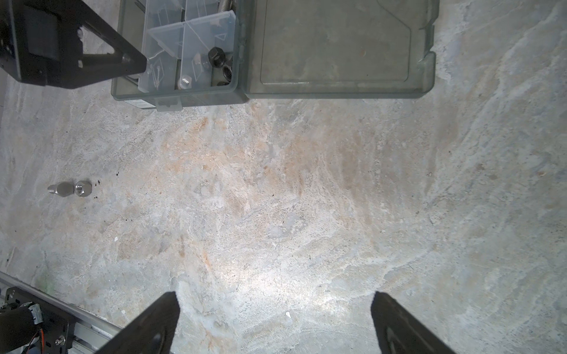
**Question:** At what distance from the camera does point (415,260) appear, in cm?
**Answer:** 21 cm.

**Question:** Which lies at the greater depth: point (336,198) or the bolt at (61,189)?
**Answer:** The bolt at (61,189).

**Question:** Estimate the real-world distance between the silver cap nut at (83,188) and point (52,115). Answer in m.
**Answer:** 0.19 m.

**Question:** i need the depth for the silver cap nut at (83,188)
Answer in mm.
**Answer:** 357 mm.

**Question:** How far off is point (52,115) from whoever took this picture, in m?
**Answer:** 0.41 m.

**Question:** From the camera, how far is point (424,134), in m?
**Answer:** 0.21 m.

